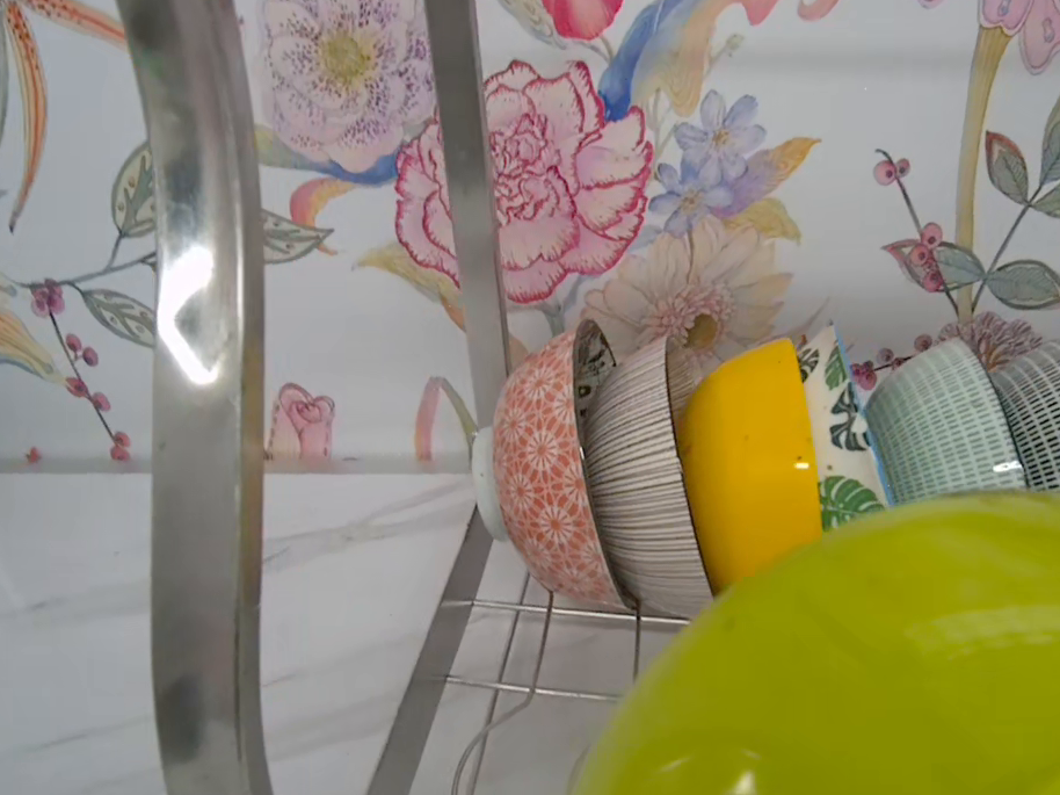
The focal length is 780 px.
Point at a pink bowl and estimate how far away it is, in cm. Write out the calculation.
Location: (535, 424)
Opposite edges: (549, 343), (560, 594)
Size in the image = √((560 − 549)² + (594 − 343)²) = 251 px
Physical size ≈ 9.2 cm
Depth = focal length × physical size / size in the image = 780 × 9.2 / 251 = 28.6 cm
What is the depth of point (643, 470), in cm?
28.0
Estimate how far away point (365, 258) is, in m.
0.491
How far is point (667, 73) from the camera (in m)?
0.428
